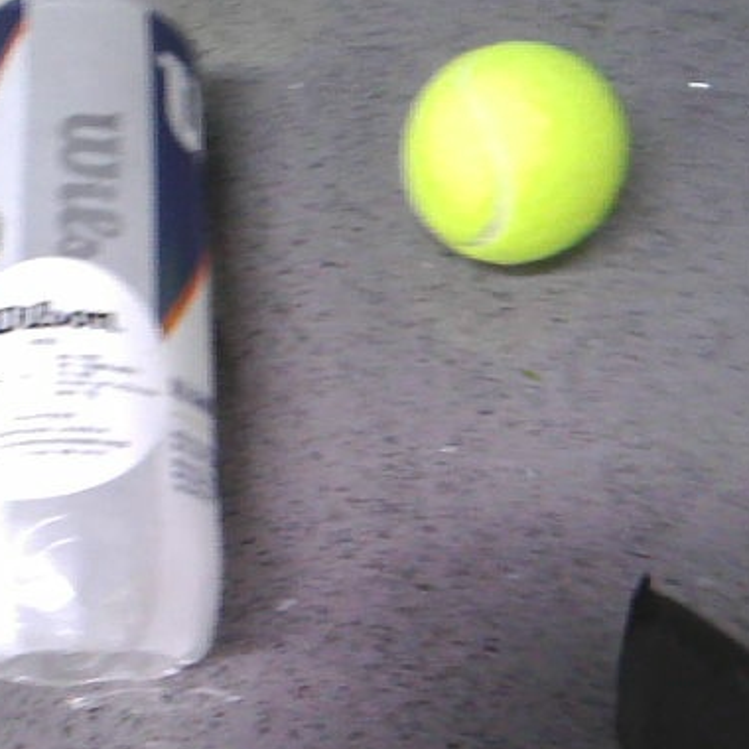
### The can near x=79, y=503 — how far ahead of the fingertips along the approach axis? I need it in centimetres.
The can near x=79, y=503: 11.9 cm.

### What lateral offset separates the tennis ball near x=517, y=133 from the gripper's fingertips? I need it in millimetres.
Estimate: 63 mm right.

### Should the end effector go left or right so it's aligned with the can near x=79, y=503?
The answer is left.

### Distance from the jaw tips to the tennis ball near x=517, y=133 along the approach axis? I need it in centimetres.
Approximately 19.4 cm.

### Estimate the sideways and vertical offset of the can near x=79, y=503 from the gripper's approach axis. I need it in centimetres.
Move 5.4 cm left and 3.5 cm down.

